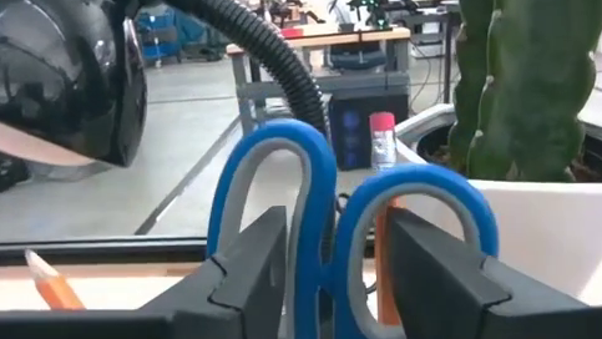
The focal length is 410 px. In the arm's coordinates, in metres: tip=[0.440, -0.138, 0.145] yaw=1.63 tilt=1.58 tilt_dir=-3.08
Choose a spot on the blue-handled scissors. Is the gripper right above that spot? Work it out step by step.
Blue-handled scissors: pixel (342, 237)
Where the gripper would land: (344, 227)
Gap right in the image ≈ -0.001 m
Gap up in the image ≈ -0.005 m
Image right, in the arm's axes = (cos(yaw), sin(yaw)) = (cos(1.63), sin(1.63)) = (-0.059, 0.998)
Image up, in the arm's axes = (-sin(yaw), cos(yaw)) = (-0.998, -0.059)
Move = gap right × image right + gap up × image up = -0.001 × (-0.059, 0.998) + (-0.005) × (-0.998, -0.059) = (0.005, -0.001) m
Target = tip + move = (0.440, -0.138) + (0.005, -0.001) = (0.445, -0.139) m
Length of the move = √(0.005² + (-0.001)²) = 0.005 m
Lined up (within 0.02 m)? 0.005 < 0.02, so yes
